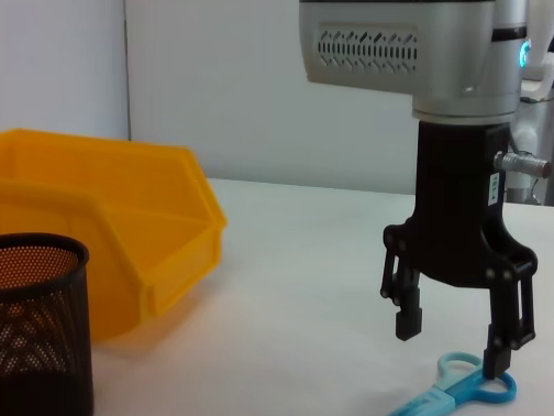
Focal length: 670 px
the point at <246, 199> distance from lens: 82.3 centimeters
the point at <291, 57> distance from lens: 85.2 centimeters
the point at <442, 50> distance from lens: 30.3 centimeters
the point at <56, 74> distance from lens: 72.5 centimeters
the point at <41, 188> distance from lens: 44.9 centimeters
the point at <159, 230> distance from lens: 57.7 centimeters
